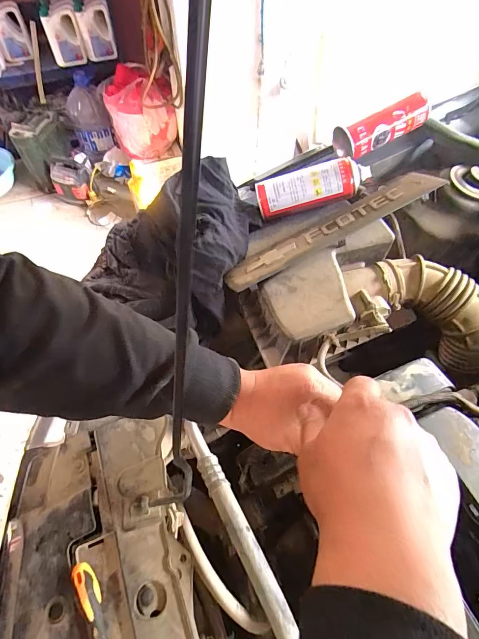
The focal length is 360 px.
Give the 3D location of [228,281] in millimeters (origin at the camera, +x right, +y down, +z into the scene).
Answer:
(-17, -57, 542)

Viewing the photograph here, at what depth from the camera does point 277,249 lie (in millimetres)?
561

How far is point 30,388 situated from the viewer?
0.290 metres

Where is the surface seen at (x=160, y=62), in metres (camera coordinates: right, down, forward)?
(-0.301, -0.981, 1.381)

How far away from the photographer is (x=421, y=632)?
15.3cm

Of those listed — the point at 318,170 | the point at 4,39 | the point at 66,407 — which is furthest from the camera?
the point at 4,39

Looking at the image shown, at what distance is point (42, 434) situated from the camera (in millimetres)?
507

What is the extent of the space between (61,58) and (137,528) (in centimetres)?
207.5

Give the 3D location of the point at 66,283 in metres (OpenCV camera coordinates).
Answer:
(-0.152, -0.031, 0.315)

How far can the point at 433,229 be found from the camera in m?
0.620

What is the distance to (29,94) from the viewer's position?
1.768m

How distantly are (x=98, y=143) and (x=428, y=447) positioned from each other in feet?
6.759

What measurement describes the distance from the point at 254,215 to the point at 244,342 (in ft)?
0.818

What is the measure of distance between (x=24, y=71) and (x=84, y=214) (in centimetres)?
70.7

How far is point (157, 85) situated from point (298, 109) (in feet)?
1.956

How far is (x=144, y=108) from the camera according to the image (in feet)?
4.922

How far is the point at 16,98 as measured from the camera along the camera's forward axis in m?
1.771

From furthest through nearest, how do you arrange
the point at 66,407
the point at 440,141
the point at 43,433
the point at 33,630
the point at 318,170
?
the point at 440,141, the point at 318,170, the point at 43,433, the point at 33,630, the point at 66,407

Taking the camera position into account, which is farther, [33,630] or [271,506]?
[271,506]

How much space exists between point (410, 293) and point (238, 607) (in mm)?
487

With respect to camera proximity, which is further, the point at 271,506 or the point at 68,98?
the point at 68,98

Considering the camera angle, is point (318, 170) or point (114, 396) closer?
point (114, 396)

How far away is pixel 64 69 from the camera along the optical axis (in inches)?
67.67
